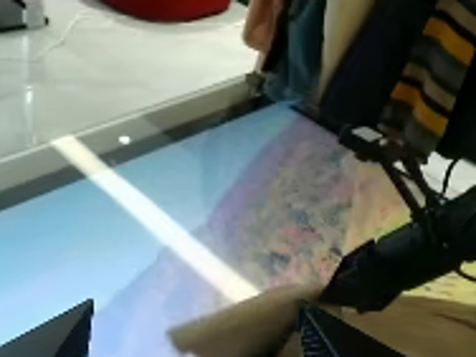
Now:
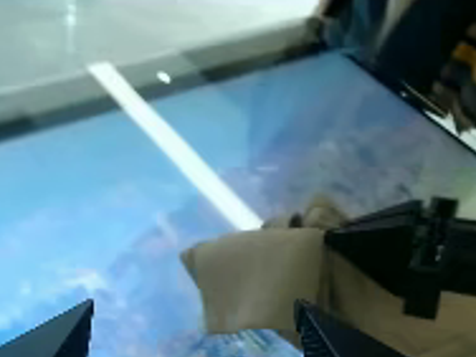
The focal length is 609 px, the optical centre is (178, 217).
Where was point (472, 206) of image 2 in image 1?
hidden
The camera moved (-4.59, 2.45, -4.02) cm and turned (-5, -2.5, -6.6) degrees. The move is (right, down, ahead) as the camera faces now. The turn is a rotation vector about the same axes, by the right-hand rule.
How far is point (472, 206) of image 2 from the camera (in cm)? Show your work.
In image 1: hidden, so can't triangulate
Depth by eye ≈ 95.1 cm
